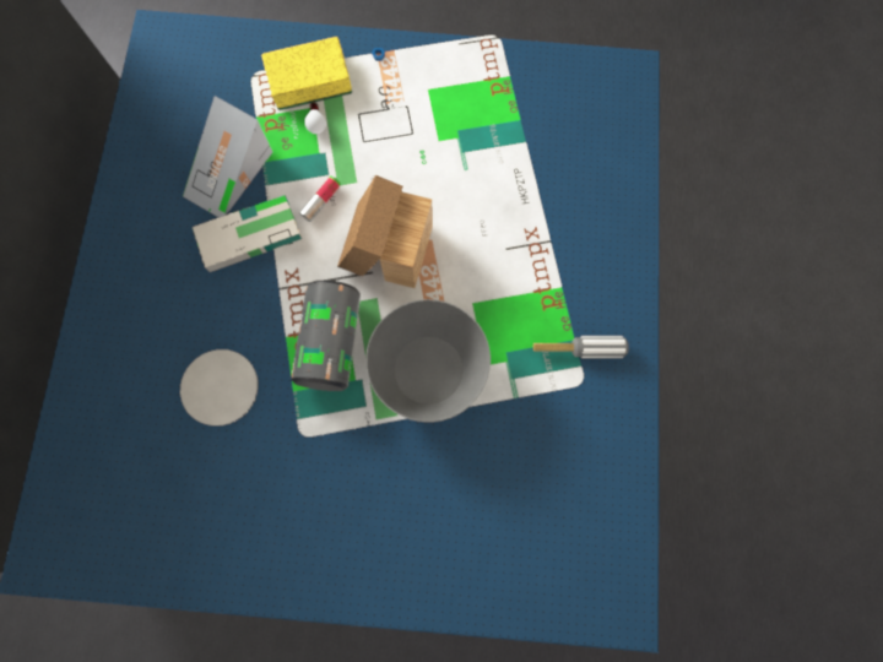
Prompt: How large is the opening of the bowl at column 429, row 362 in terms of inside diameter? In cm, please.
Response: Approximately 13.7 cm.

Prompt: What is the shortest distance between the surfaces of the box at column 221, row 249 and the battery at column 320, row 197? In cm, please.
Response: Approximately 0.9 cm.

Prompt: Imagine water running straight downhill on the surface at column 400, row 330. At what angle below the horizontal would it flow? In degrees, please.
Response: Approximately 62°.

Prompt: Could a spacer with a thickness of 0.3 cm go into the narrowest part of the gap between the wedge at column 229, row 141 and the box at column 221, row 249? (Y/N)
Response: Y.

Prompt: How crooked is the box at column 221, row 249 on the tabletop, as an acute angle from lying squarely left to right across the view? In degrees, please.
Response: Approximately 22°.

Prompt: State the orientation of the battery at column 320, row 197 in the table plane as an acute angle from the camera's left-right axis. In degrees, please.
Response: Approximately 55°.

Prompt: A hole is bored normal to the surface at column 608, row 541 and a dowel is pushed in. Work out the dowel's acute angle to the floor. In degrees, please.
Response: Approximately 90°.

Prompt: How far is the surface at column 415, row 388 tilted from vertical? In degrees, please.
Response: Approximately 90°.

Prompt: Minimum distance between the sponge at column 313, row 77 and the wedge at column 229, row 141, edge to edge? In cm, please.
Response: Approximately 5.5 cm.

